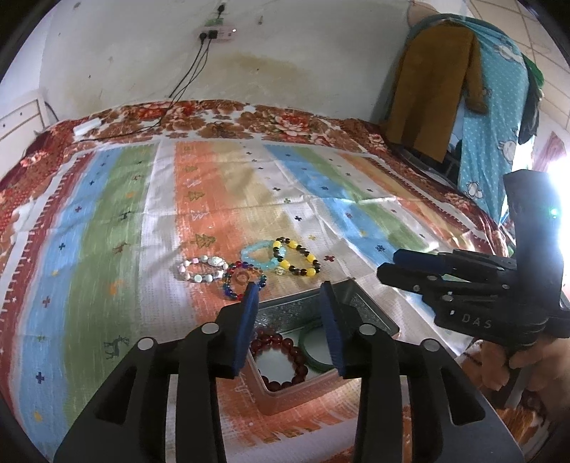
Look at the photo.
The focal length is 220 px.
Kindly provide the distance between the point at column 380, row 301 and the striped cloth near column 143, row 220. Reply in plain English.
The real-world distance between the point at column 380, row 301 and the striped cloth near column 143, row 220 is approximately 41.5 cm.
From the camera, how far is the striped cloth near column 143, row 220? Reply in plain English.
Seen from the camera, the striped cloth near column 143, row 220 lies at a depth of 32.5 cm.
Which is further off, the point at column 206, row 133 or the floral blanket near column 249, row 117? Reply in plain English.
Between the point at column 206, row 133 and the floral blanket near column 249, row 117, the object deeper in the scene is the floral blanket near column 249, row 117.
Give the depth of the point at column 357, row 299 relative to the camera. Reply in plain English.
The point at column 357, row 299 is at a depth of 23.7 cm.
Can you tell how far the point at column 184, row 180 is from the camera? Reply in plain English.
The distance between the lens and the point at column 184, row 180 is 45.9 cm.
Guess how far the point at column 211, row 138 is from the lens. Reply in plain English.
Looking through the camera, the point at column 211, row 138 is about 70.9 cm away.
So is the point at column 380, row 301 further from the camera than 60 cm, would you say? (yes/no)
no
